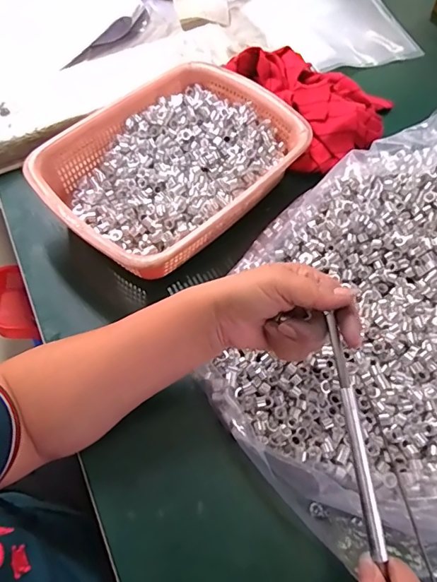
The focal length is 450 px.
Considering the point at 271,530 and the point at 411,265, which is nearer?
the point at 271,530

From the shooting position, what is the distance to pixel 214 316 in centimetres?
38.0

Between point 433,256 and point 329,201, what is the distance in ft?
0.412

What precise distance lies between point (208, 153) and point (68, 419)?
343 mm

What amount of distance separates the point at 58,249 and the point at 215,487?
31.3 cm

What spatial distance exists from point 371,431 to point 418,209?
25.4cm

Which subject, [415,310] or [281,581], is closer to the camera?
[281,581]

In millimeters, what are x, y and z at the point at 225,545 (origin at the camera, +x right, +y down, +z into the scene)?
(6, 215, 381)

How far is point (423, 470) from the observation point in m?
0.379

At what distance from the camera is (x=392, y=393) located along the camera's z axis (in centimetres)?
42.4

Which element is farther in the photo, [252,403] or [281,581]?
[252,403]

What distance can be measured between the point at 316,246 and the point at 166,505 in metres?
0.302

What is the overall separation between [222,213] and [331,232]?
0.126m

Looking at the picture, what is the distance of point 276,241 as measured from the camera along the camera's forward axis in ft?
1.678

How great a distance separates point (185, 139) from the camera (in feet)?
1.849

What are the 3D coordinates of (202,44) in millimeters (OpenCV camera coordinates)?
(-24, -366, 670)

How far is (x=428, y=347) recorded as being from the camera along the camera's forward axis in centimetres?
44.1

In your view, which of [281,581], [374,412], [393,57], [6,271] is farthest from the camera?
[6,271]

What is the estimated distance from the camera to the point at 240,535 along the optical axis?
0.385 m

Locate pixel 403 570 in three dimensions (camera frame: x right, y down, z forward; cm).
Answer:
(12.7, 19.2, 31.1)

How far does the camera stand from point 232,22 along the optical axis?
0.754m

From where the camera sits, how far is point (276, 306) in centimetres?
36.0

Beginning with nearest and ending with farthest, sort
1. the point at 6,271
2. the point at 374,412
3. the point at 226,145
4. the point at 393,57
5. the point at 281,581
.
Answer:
the point at 281,581 → the point at 374,412 → the point at 226,145 → the point at 393,57 → the point at 6,271
